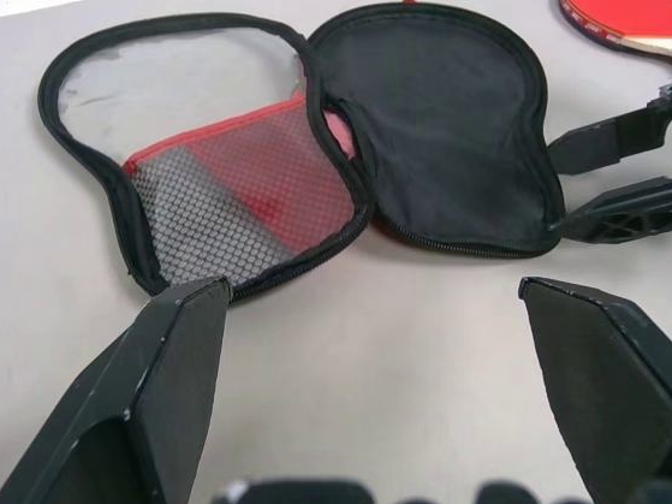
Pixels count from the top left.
**Question:** Which is the more distant of point [194, 320] and point [471, 22]?
**Answer:** point [471, 22]

**Question:** Which is the more distant of point [329, 147] and point [76, 285]?
**Answer:** point [329, 147]

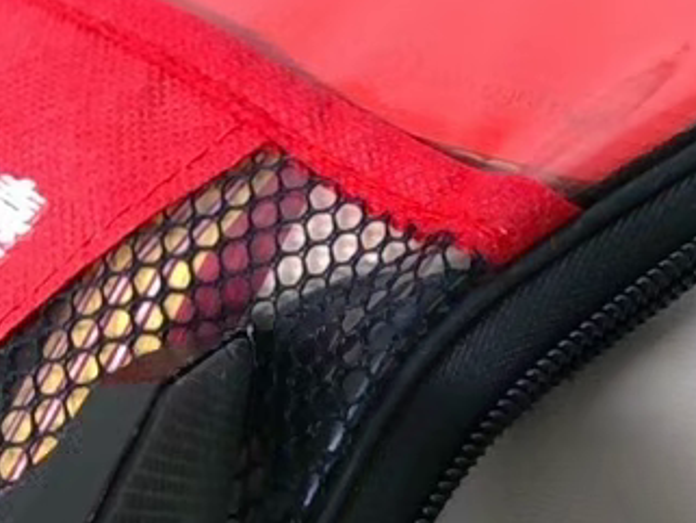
**Question:** Which is the more distant of point [129, 16] and point [443, 1]?
**Answer:** point [129, 16]

